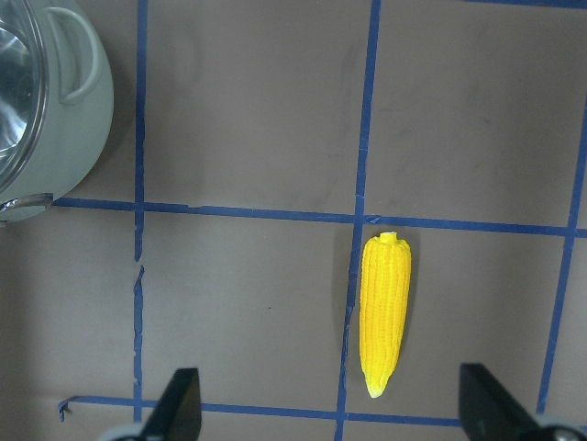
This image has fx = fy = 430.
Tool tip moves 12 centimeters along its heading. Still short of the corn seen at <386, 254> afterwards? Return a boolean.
true
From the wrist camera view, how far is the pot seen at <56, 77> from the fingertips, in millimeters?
It's 305 millimeters.
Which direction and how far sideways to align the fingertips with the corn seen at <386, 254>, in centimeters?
Around 8 centimeters to the right.
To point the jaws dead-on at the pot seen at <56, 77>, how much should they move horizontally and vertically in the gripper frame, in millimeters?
Move 196 millimeters to the left and 150 millimeters up.
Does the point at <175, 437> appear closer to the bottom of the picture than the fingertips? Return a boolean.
True.
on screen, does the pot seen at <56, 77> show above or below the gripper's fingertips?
The pot seen at <56, 77> appears above the gripper's fingertips in the photo.
